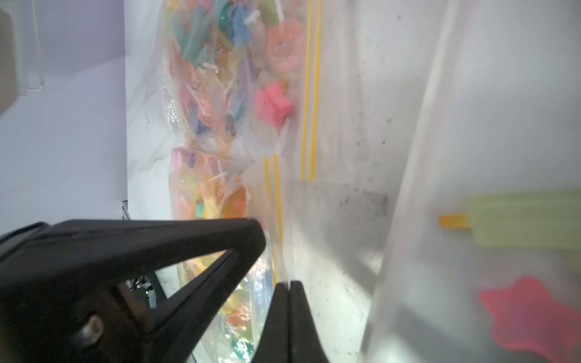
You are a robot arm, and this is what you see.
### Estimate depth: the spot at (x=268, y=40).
~11.5cm

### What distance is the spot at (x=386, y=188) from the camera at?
~8.8cm

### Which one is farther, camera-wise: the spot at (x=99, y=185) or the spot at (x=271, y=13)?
the spot at (x=99, y=185)

